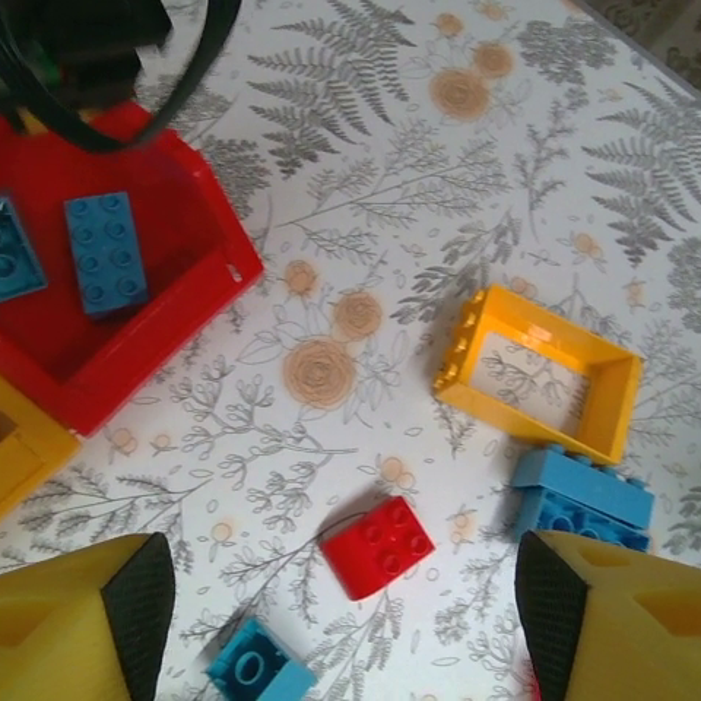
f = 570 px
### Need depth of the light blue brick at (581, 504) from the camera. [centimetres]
29.2 centimetres

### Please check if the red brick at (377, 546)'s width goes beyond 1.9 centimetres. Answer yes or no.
yes

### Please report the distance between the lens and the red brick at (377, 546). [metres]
0.275 metres

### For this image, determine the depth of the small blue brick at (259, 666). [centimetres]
25.4 centimetres

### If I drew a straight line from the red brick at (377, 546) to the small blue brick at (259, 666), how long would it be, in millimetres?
75 millimetres

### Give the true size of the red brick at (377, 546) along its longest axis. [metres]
0.050 metres

